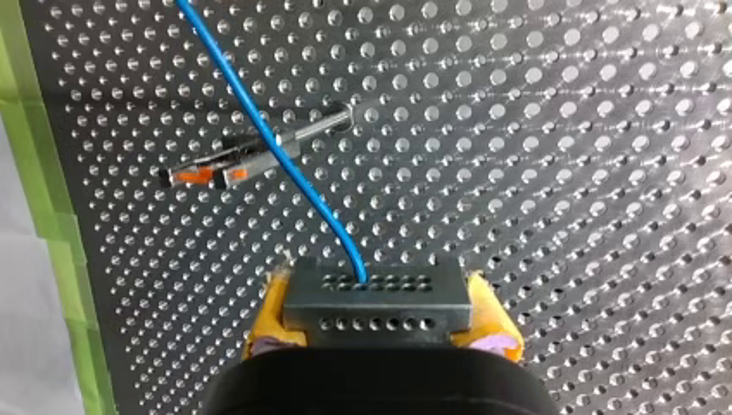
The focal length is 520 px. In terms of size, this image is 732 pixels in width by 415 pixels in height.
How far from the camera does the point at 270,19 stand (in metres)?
0.339

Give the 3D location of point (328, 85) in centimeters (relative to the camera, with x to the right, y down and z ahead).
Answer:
(-2.6, -9.0, 34.2)

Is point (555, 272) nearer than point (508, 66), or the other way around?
point (508, 66)

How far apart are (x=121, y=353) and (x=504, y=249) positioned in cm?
36.8

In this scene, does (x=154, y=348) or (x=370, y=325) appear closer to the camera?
(x=370, y=325)

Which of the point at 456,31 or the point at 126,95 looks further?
the point at 126,95

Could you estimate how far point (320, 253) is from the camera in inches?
15.23

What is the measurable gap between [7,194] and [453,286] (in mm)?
489

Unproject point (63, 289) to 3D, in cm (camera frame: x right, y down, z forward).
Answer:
(-28.4, 6.3, 48.6)

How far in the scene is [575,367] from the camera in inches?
14.03

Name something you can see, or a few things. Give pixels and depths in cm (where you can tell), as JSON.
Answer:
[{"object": "grey perforated connector", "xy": [377, 293], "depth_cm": 11.6}, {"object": "blue cable", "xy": [265, 128]}, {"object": "orange-tipped clip", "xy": [208, 175], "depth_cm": 20.2}]

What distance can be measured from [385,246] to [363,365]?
0.288 m

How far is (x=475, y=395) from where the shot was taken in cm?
7.6

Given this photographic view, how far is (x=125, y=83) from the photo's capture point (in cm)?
38.9

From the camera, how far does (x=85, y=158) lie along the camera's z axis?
1.392 feet

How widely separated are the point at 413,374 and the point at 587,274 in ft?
0.940

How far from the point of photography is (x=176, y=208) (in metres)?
0.414

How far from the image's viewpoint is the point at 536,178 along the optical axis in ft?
1.059
